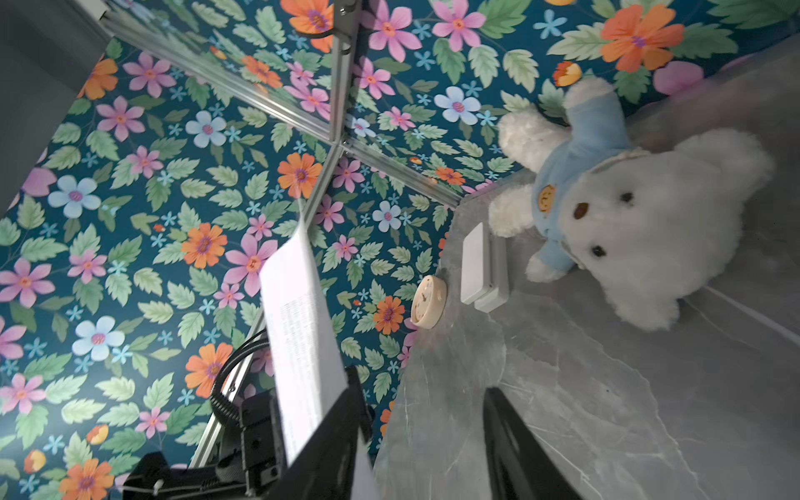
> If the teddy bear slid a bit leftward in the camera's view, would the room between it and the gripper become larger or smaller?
smaller
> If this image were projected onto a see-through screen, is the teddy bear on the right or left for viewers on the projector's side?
right
